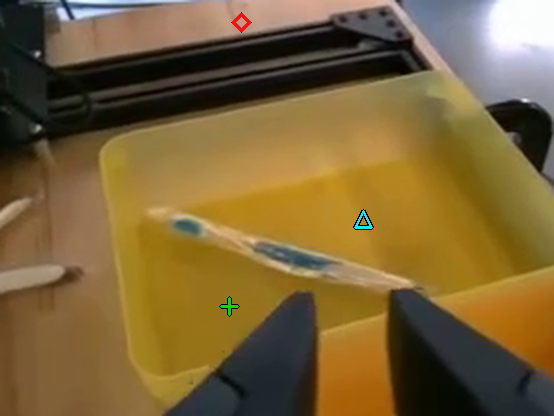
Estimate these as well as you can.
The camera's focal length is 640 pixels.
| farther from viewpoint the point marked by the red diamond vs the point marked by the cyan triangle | The point marked by the red diamond. |
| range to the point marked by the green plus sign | 15.9 in. |
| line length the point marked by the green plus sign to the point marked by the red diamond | 12.9 in. |
